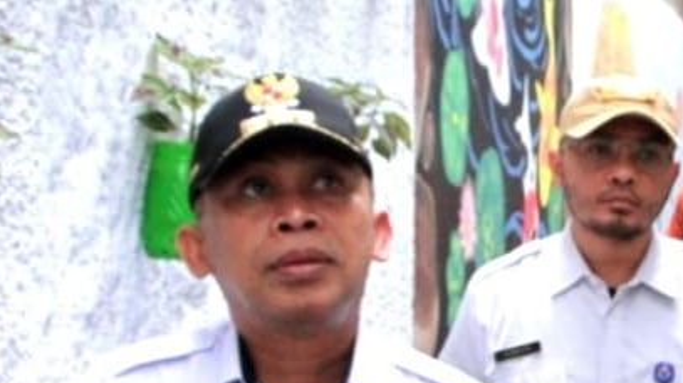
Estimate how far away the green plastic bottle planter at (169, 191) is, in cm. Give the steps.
Edge pixels: (173, 138), (161, 260)
Actual size ≈ 22.2 cm
Size in pixels = √((173 − 161)² + (260 − 138)²) = 123 px
Focal length ≈ 2050 px
Depth = focal length × actual size ÷ size in pixels = 2050 × 22.2 ÷ 123 = 370.0 cm
